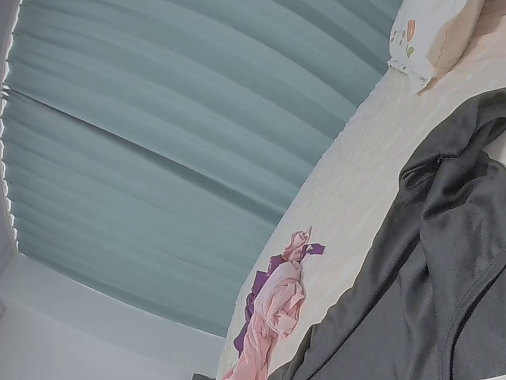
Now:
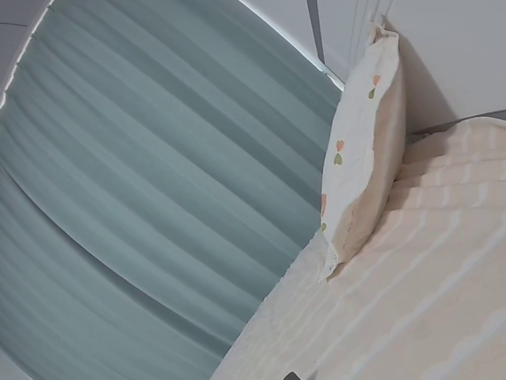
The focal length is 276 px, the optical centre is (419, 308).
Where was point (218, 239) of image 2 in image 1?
[269, 106]
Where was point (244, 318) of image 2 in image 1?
[298, 185]
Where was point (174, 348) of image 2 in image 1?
[229, 222]
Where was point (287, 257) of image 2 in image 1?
[342, 120]
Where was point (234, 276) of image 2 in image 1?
[287, 142]
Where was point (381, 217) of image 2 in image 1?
[471, 42]
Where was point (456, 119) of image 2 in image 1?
out of view
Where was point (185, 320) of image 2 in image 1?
[238, 193]
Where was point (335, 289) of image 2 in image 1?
[430, 99]
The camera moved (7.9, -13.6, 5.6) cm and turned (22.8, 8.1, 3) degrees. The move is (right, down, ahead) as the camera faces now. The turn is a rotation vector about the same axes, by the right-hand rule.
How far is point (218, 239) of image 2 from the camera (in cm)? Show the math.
Match in image 1: (269, 106)
Lens distortion: too large to triangulate
Depth ~ 124.0 cm
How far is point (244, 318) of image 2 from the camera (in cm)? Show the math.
Match in image 1: (298, 185)
Lens distortion: too large to triangulate
Depth ~ 149.6 cm
